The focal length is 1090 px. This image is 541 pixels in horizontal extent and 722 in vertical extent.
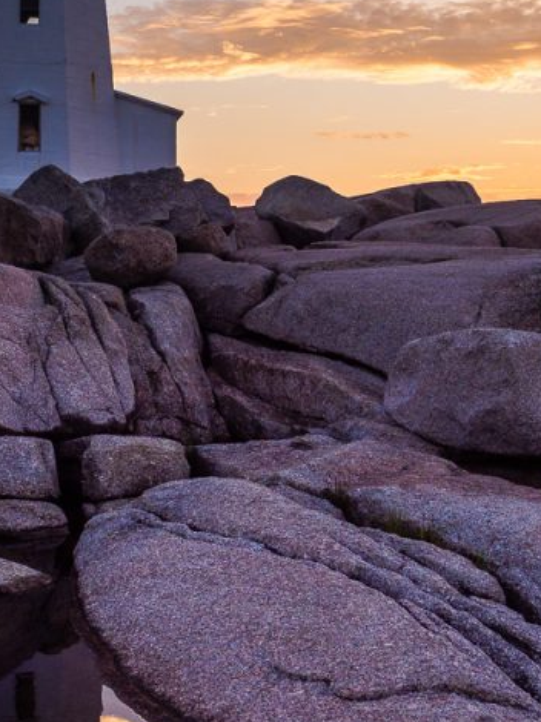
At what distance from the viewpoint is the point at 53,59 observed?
113 feet

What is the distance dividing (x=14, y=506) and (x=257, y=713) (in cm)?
531

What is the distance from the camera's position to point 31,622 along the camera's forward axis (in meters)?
8.73

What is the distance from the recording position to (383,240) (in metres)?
23.0

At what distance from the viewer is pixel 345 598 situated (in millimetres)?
7681

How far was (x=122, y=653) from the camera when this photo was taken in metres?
7.83

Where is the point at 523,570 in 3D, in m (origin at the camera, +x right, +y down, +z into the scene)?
(1.86, 1.53, 8.27)

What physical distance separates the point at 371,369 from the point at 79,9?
78.6 ft

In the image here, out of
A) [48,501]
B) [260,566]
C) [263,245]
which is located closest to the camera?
[260,566]

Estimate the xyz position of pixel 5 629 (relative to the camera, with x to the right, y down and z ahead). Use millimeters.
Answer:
(-2052, 2056, 8598)

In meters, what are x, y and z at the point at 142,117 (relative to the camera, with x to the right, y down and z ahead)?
(-4.65, -8.82, 38.61)

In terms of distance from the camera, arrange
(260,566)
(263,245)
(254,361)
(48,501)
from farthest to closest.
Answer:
(263,245) → (254,361) → (48,501) → (260,566)

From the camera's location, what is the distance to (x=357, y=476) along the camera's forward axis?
37.0ft

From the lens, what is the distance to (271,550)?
28.4ft

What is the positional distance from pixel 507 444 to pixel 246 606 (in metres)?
5.67

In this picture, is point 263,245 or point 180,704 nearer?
point 180,704

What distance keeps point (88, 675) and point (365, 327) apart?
29.9 feet

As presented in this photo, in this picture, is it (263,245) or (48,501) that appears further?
(263,245)

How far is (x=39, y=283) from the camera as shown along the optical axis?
1475cm

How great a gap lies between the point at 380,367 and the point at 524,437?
352 centimetres

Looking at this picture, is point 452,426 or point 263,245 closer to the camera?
point 452,426

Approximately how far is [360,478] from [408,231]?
1308 cm

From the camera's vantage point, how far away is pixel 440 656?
6.89 metres
